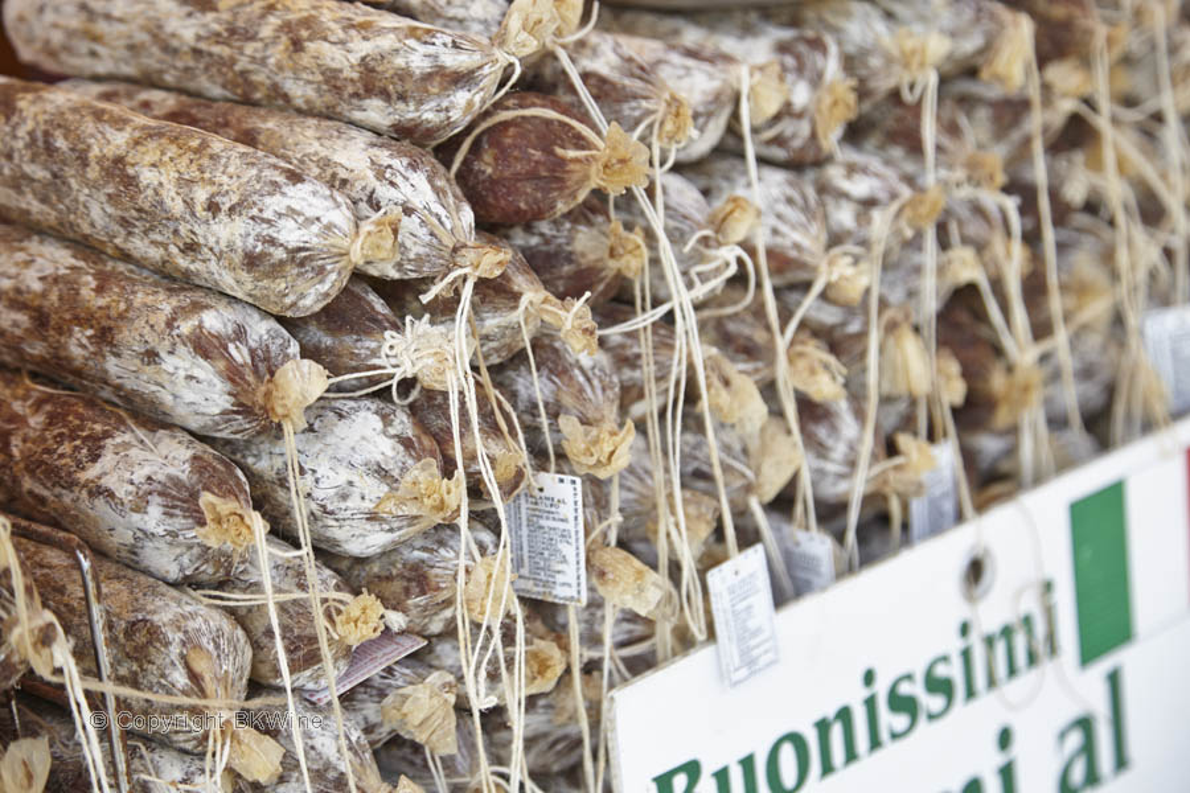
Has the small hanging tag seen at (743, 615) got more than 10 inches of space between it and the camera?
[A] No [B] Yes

[B] Yes

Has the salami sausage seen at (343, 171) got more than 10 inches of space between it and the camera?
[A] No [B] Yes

[B] Yes

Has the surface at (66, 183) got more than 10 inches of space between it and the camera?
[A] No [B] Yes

[B] Yes

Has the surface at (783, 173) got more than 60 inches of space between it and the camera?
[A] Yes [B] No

[B] No

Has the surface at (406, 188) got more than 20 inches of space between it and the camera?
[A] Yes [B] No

[A] Yes

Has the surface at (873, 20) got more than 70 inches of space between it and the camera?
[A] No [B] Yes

[A] No

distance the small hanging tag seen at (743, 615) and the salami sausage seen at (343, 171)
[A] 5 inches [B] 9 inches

[B] 9 inches

